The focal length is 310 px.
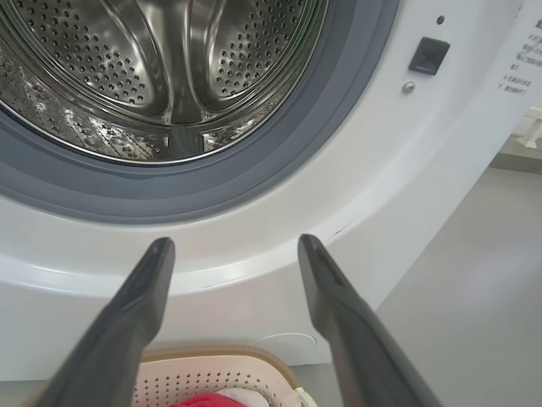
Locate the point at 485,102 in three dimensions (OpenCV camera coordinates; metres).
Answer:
(0.156, -0.073, 0.236)

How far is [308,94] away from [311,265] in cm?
18.2

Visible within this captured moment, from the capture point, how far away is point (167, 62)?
52.2cm

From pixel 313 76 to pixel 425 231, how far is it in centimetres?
19.4

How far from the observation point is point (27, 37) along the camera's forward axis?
46.0cm

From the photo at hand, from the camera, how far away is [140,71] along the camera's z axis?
52.4 cm

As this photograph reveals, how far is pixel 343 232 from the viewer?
29.8cm

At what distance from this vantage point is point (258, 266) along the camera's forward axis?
1.031 feet

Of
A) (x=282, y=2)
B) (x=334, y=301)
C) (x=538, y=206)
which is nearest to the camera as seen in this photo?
(x=334, y=301)

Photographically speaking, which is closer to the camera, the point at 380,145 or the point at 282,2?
the point at 380,145

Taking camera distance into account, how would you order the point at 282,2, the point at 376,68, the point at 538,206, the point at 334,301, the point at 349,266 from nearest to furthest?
the point at 334,301, the point at 376,68, the point at 349,266, the point at 282,2, the point at 538,206

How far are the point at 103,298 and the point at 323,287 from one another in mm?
284

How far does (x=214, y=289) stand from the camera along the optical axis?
314 millimetres

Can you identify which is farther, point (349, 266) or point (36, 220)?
point (349, 266)

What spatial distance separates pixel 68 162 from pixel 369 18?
0.876 feet

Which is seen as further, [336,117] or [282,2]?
[282,2]

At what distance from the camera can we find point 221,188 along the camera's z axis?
26.2 centimetres

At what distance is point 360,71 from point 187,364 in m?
0.353

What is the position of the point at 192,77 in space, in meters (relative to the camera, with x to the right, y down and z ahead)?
(-0.138, -0.223, 0.550)

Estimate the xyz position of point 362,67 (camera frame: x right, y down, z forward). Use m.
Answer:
(0.062, -0.092, 0.218)

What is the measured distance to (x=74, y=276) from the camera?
0.281 meters

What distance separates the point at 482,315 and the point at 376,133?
2.204ft

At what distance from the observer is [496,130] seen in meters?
0.256
